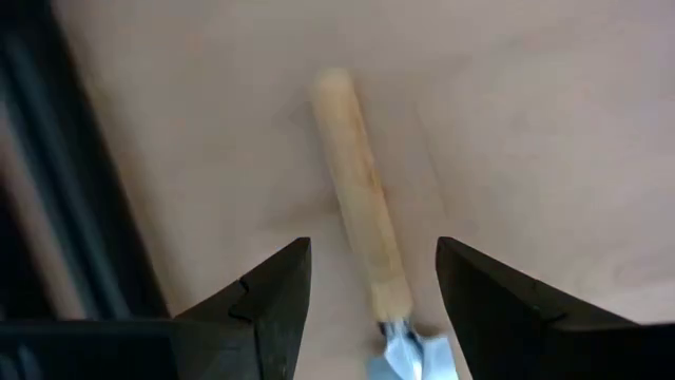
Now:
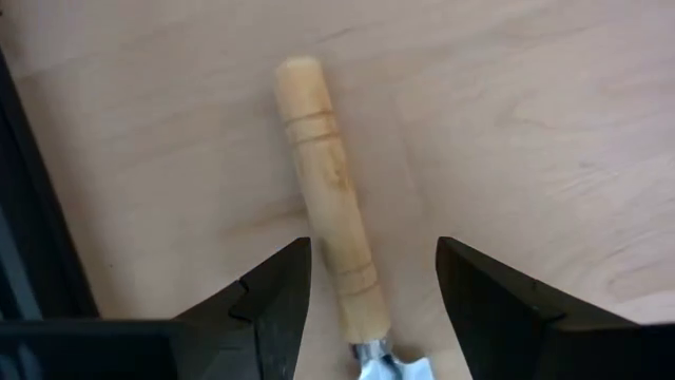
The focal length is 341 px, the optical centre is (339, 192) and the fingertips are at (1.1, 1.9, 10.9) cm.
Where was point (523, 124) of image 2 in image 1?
[535, 130]
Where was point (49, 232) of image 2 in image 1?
[121, 228]
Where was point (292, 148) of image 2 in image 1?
[329, 150]
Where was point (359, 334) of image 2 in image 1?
[386, 313]
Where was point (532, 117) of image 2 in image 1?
[543, 124]
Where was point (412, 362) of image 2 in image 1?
[432, 339]
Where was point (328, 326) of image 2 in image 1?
[359, 306]
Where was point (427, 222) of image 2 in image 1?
[447, 217]
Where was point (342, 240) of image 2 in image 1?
[370, 234]
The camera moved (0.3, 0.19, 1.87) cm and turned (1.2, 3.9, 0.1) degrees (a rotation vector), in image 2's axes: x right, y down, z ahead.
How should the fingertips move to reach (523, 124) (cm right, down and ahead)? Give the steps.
In image 1: (535, 130)
Lens distortion: small
With the camera's turn undone = (535, 130) rotated by (-1.2, -3.9, -0.1) degrees = (505, 139)
Shift in x = 505 - 523 = -18 px
Pixels from centre = 505 - 339 = 166 px
Depth = (focal length × move right - pixels from centre × move ahead) / shift = (341 × 0.3 - 166 × 1.87) / (-18) = (102.3 - 310.42) / (-18) = -208.12 / (-18) = 11.6 cm
Right of the camera = (x - centre x) × depth / focal length = (523 - 339) × 11.6 / 341 = 6.3 cm
Down from the camera = (y - centre y) × depth / focal length = (124 - 192) × 11.6 / 341 = -2.3 cm
Offset = (right, down, depth) - fingertips = (6.3, -2.3, 11.6) - (1.1, 1.9, 10.9) = (5.2, -4.2, 0.7) cm
Between the fingers? no
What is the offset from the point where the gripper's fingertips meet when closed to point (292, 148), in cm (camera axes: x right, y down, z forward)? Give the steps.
In image 1: (329, 150)
Lens distortion: small
With the camera's turn undone = (329, 150) rotated by (-1.2, -3.9, -0.1) degrees = (306, 157)
Shift in x = 306 - 292 = 14 px
Pixels from centre = 306 - 339 = -33 px
Depth = (focal length × move right - pixels from centre × move ahead) / shift = (341 × 0.3 - (-33) × 1.87) / 14 = (102.3 - (-61.71)) / 14 = 164.01 / 14 = 11.7 cm
Right of the camera = (x - centre x) × depth / focal length = (292 - 339) × 11.7 / 341 = -1.6 cm
Down from the camera = (y - centre y) × depth / focal length = (148 - 192) × 11.7 / 341 = -1.5 cm
Offset = (right, down, depth) - fingertips = (-1.6, -1.5, 11.7) - (1.1, 1.9, 10.9) = (-2.7, -3.4, 0.8) cm
Between the fingers? no
